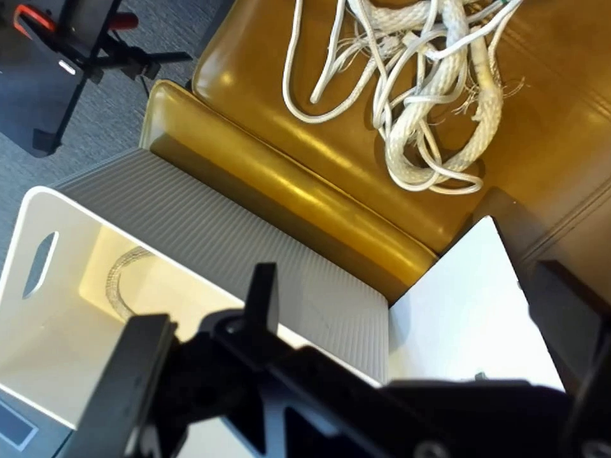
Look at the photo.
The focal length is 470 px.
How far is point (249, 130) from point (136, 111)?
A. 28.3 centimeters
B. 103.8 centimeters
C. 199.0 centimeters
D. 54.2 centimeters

B

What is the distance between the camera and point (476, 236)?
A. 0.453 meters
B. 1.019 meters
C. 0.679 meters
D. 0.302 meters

A

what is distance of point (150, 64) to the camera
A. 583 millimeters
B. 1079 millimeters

A

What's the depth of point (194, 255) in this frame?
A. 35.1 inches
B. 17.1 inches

B

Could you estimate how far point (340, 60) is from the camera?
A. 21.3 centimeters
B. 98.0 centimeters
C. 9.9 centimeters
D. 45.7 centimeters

D

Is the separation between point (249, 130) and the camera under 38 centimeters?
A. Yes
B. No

B

